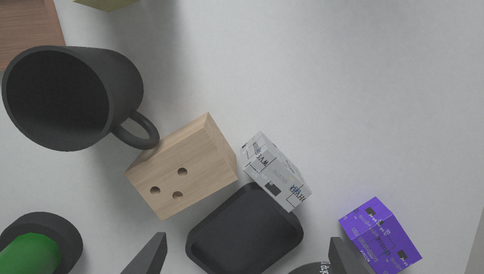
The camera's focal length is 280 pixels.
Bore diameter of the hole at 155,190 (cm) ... 1
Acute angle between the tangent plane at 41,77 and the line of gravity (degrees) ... 1
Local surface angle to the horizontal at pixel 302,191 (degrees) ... 0
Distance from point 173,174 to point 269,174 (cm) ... 9
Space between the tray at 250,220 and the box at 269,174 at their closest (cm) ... 1
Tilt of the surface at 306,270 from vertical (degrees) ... 20
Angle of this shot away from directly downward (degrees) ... 18
